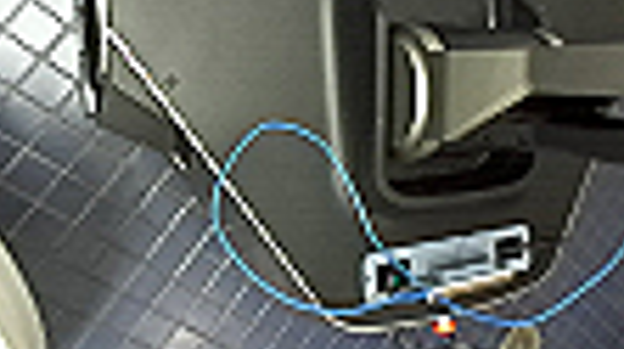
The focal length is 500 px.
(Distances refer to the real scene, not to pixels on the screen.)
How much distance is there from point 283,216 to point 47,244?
378mm

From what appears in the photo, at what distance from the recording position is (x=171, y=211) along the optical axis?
73.7cm

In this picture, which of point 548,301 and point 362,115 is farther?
point 548,301

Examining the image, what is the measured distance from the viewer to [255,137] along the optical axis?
46.2 centimetres

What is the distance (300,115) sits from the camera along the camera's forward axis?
47.4 cm

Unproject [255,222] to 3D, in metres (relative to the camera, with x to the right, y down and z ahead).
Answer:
(-0.049, 0.043, 0.457)

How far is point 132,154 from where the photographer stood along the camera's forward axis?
27.71 inches

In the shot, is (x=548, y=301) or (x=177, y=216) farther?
(x=548, y=301)

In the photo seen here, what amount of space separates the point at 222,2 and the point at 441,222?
306mm

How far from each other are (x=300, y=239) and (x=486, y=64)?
0.233 meters

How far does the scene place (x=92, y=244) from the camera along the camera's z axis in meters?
0.704

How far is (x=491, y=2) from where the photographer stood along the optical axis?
1.983ft

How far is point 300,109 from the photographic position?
47.4 cm

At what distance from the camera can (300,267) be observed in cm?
48.7

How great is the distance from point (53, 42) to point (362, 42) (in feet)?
1.318

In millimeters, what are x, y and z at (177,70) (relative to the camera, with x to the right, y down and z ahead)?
(-112, -88, 436)

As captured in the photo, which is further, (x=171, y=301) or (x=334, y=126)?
(x=171, y=301)
